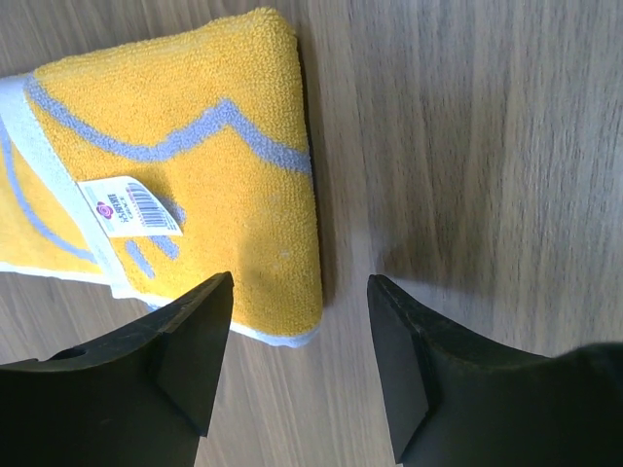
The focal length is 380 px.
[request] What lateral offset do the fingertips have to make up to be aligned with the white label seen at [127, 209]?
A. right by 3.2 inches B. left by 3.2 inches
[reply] B.
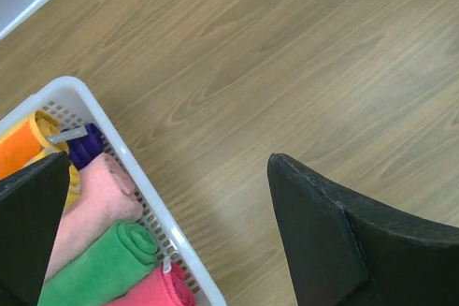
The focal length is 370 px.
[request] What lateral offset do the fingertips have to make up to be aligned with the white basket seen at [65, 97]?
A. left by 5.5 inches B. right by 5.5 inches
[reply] A.
